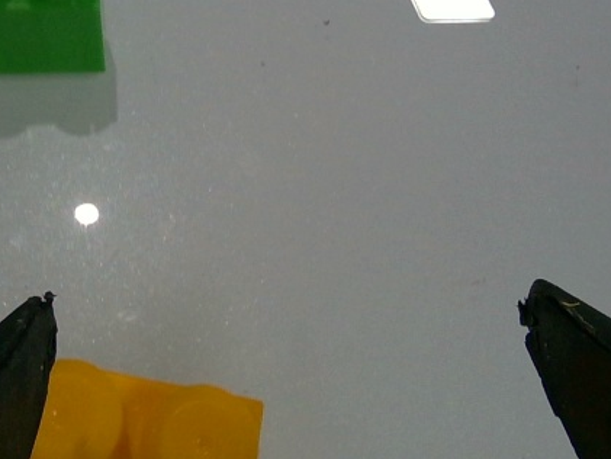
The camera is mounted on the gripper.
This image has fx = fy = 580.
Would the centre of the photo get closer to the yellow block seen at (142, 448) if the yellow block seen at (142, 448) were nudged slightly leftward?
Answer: no
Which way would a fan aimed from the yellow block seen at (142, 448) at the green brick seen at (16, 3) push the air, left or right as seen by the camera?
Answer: left
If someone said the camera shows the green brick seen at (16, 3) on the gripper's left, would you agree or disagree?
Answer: agree
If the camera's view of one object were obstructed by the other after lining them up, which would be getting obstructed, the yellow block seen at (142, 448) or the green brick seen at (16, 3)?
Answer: the green brick
